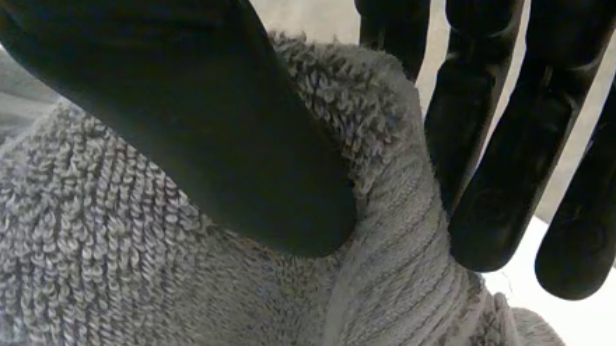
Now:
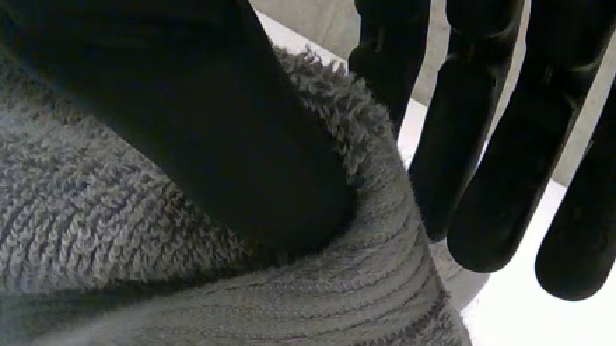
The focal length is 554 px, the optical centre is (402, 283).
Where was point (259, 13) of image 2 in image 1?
hidden
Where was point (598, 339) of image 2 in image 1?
out of view
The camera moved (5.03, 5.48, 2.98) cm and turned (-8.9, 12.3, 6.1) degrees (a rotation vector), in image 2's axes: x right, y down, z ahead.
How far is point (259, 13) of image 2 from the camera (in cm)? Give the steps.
In image 1: hidden, so can't triangulate
Depth ≈ 67.6 cm
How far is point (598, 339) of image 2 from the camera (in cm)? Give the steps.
In image 1: out of view, so can't triangulate
Depth ≈ 39.1 cm
